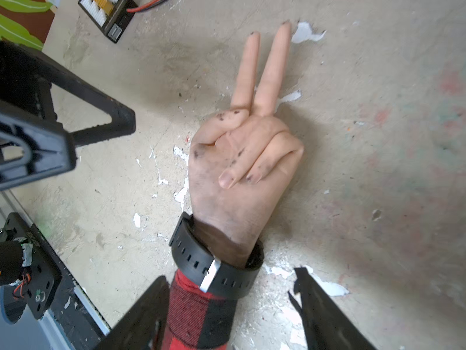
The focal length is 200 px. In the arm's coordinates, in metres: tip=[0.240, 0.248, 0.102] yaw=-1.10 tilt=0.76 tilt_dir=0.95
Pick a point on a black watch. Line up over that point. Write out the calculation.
Black watch: pixel (220, 280)
Spot straight below the gripper: (274, 254)
Offset right in the picture ≈ -0.022 m
Offset up in the picture ≈ -0.007 m
Picture right, in the arm's axes = (cos(yaw), sin(yaw)) = (cos(-1.10), sin(-1.10)) = (0.454, -0.891)
Picture up, in the arm's axes = (-sin(yaw), cos(yaw)) = (0.891, 0.454)
Move = offset right × picture right + offset up × picture up = -0.022 × (0.454, -0.891) + (-0.007) × (0.891, 0.454) = (-0.016, 0.016) m
Target = tip + move = (0.240, 0.248) + (-0.016, 0.016) = (0.224, 0.264) m
Length of the move = √((-0.016)² + 0.016²) = 0.023 m
Lined up to begin with (within 0.02 m)? 0.023 ≥ 0.02, so no
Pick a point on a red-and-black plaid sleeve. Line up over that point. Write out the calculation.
Red-and-black plaid sleeve: pixel (201, 314)
Spot straight below the gripper: (274, 254)
Offset right in the picture ≈ -0.037 m
Offset up in the picture ≈ -0.029 m
Picture right, in the arm's axes = (cos(yaw), sin(yaw)) = (cos(-1.10), sin(-1.10)) = (0.454, -0.891)
Picture up, in the arm's axes = (-sin(yaw), cos(yaw)) = (0.891, 0.454)
Move = offset right × picture right + offset up × picture up = -0.037 × (0.454, -0.891) + (-0.029) × (0.891, 0.454) = (-0.043, 0.020) m
Target = tip + move = (0.240, 0.248) + (-0.043, 0.020) = (0.197, 0.268) m
Length of the move = √((-0.043)² + 0.020²) = 0.047 m
Lined up to begin with (within 0.02 m)? 0.047 ≥ 0.02, so no
